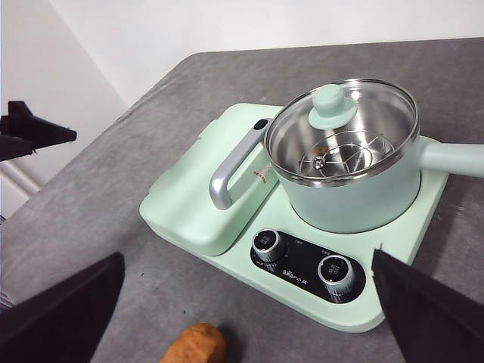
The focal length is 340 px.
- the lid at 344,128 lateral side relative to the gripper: right
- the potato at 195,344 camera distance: 14 inches
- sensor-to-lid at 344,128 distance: 14 inches
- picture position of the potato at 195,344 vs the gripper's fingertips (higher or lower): lower
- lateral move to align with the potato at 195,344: 2 inches to the left
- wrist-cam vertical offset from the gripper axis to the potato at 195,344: 9 inches down
